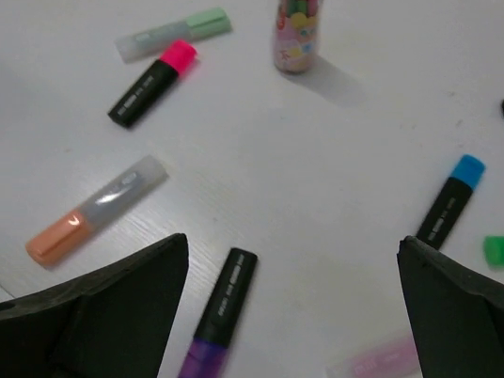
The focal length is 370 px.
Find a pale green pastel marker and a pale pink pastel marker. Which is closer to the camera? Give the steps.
Pale green pastel marker: at (173, 34), depth ≈ 37.4 cm
Pale pink pastel marker: at (372, 368), depth ≈ 28.1 cm
Compare the depths: 28.1 < 37.4
Closer to the camera: pale pink pastel marker
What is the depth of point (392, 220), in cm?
33.2
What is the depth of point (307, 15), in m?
0.316
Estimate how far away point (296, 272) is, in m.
0.304
